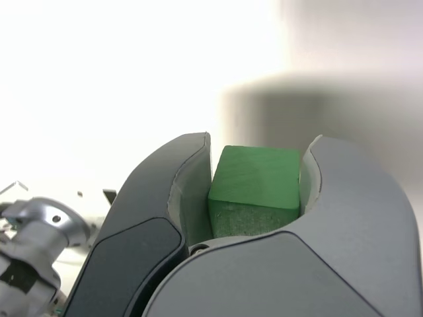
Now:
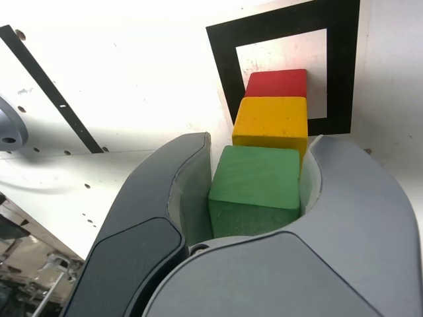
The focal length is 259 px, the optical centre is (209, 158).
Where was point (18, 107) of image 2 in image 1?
[92, 224]
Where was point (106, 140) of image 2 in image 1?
hidden
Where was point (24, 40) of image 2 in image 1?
hidden
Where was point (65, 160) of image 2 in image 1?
hidden
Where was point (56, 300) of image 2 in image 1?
out of view
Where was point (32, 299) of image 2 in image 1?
out of view
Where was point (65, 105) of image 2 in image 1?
hidden
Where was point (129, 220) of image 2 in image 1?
on the gripper
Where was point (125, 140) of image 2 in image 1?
hidden
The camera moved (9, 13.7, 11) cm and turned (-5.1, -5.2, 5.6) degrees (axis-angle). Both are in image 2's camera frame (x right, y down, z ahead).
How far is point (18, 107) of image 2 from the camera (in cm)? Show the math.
Same point in image 1: (92, 224)
Lens distortion: small
Without the rotation = (92, 224) rotated by (5.1, 5.2, -5.6) degrees = (127, 207)
Parallax in x = 127 - 18 = 109 px
Pixels from centre = 127 - 209 = -82 px
Depth = (focal length * move right - pixels from centre * move ahead) / parallax = (259 * 9 - (-82) * 11) / 109 = (2331 - (-902)) / 109 = 3233 / 109 = 29.7 cm
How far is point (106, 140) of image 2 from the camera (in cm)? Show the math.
Same point in image 1: hidden, so can't triangulate
Depth ≈ 29.7 cm
